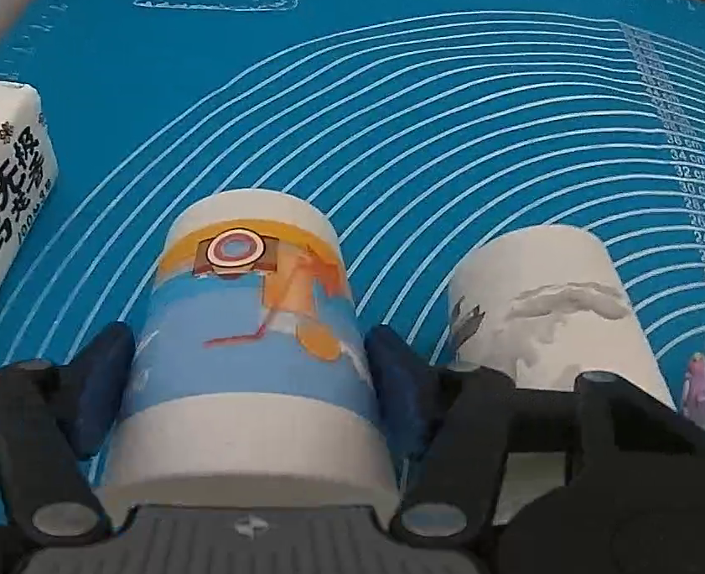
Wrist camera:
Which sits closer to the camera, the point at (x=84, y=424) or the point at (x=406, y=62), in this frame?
the point at (x=84, y=424)
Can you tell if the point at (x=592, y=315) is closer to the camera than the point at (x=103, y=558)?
no
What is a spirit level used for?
It is used to check whether a surface is perfectly horizontal or vertical.
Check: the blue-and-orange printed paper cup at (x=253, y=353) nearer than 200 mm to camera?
yes
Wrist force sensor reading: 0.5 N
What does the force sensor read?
0.5 N
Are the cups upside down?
Yes, both cups are upside down, with their wider ends toward the camera.
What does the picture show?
A gripper has its fingers on either side of a colourful printed paper cup, with a grey-and-white cup beside it on a blue mat.
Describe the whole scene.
A gripper with dark fingers is positioned around a white paper cup printed in blue and orange, on a blue mat marked with white curved lines. To its right is another white cup with a grey design. A white package with black writing is at the left edge, and a small pink object is partly visible at the right edge.
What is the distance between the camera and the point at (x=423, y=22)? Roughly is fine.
approximately 302 mm
